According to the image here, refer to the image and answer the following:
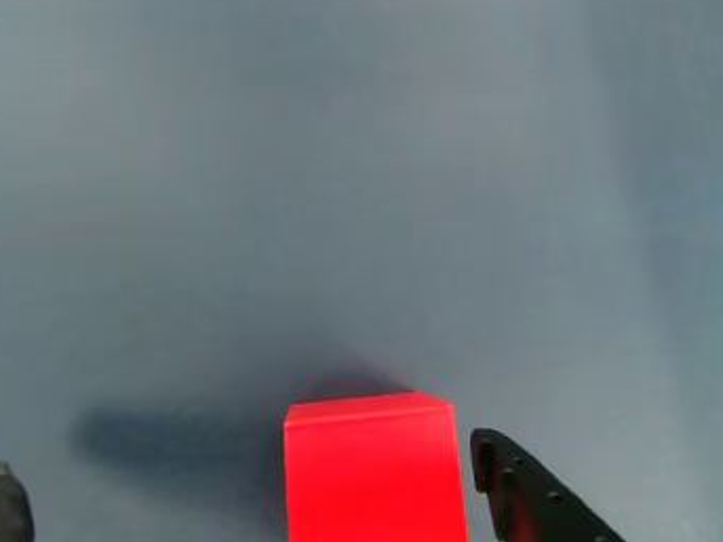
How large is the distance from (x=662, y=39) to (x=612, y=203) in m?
0.058

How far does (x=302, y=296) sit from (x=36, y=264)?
6.5 cm

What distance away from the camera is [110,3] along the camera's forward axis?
0.141 m

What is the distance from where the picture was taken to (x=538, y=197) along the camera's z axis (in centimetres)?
14.3

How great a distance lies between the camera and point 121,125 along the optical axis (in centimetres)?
13.7

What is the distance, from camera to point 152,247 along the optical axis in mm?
133

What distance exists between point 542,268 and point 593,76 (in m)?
0.061

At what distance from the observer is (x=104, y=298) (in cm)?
13.0

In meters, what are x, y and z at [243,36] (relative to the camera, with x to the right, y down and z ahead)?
(-0.033, -0.066, 0.143)

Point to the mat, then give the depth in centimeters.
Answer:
(350, 49), 14.5 centimeters

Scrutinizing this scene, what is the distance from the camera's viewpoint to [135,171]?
135mm

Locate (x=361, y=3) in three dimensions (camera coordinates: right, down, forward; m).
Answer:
(0.000, -0.078, 0.147)

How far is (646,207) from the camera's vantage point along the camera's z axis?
14.6cm

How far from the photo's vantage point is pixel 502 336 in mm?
137

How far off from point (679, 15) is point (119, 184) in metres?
0.174

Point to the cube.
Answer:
(380, 502)
